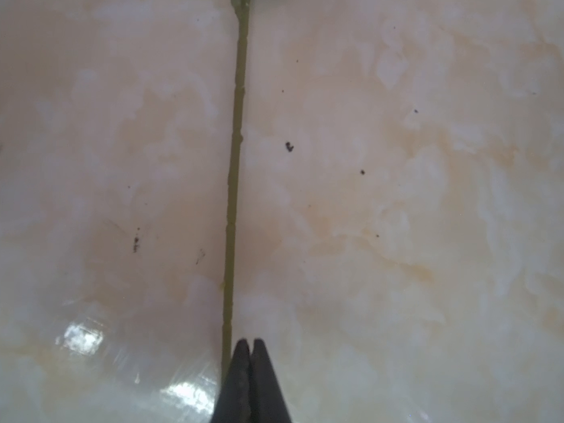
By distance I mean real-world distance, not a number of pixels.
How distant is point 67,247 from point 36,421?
6.4cm

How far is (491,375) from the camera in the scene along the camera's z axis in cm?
15.1

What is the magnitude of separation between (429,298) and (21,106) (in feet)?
0.63

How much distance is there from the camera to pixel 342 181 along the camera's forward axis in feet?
0.42

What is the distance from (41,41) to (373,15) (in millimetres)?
143

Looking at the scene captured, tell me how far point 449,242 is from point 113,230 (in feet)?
0.51

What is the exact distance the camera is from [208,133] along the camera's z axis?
11.0cm

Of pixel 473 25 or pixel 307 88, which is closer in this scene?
pixel 307 88

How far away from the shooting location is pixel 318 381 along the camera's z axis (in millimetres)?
126

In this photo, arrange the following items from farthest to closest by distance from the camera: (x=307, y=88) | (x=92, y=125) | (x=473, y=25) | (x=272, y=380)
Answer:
(x=473, y=25) → (x=307, y=88) → (x=92, y=125) → (x=272, y=380)

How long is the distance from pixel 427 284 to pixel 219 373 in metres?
0.10

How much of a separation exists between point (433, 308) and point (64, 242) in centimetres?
16.6

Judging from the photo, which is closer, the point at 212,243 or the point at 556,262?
the point at 212,243

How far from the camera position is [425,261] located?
0.459ft

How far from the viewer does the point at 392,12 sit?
0.13m

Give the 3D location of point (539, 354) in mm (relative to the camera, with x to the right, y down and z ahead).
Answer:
(130, 68, 159)

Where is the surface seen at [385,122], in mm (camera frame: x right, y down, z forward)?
(47, -40, 133)

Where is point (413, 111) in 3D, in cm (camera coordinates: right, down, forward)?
(6.2, -4.5, 13.7)

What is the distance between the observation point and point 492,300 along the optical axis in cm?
15.1

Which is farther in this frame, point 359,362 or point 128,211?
point 359,362

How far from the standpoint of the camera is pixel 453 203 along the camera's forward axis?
0.14 meters

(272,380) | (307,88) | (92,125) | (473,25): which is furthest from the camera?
(473,25)

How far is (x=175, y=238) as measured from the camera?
0.11 metres
